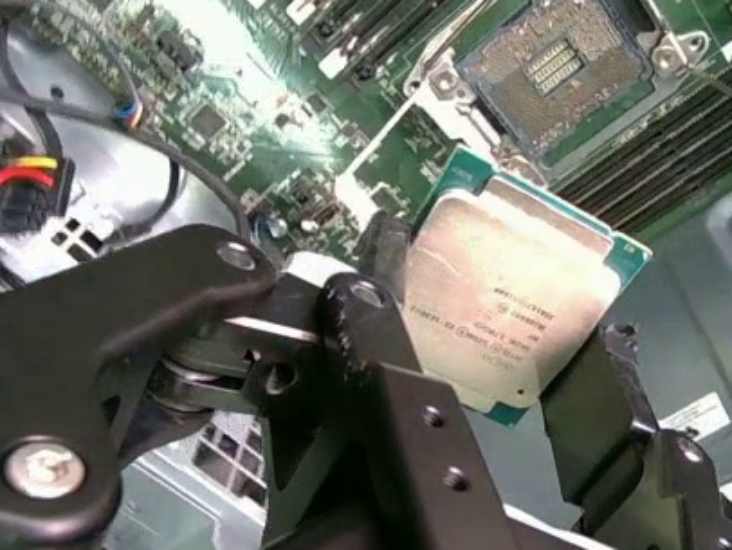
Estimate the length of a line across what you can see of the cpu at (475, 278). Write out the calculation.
Physical size: about 4.3 cm
Edges: (410, 241), (585, 342)
Size in the image = sqrt((585 - 410)^2 + (342 - 241)^2) = 202 px
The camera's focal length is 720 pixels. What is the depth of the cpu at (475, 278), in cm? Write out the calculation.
Distance = focal length * physical size / size in the image = 720 * 4.3 / 202 = 15.3 cm
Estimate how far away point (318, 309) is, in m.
0.11
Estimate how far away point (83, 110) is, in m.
0.28
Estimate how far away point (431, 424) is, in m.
0.09
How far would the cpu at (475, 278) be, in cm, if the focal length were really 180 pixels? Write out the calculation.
Distance = focal length * physical size / size in the image = 180 * 4.3 / 202 = 3.8 cm
